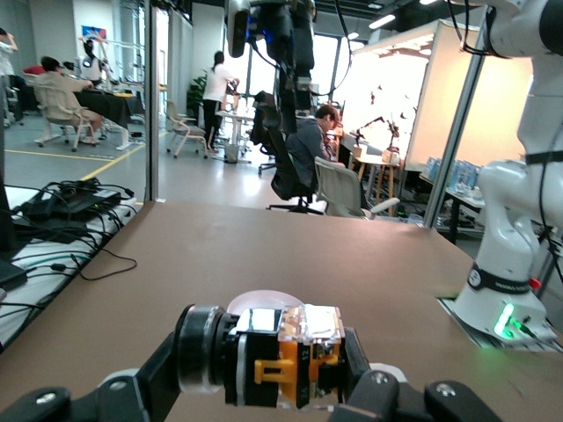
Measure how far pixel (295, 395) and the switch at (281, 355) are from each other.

Just about 1.5 centimetres.

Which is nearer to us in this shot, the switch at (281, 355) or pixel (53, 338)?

The switch at (281, 355) is the nearer one.

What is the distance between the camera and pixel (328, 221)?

Pixel (328, 221) sits about 148.1 centimetres away.

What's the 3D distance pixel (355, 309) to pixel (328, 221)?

65.1 centimetres

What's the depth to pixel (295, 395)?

About 12.6 centimetres from the camera.

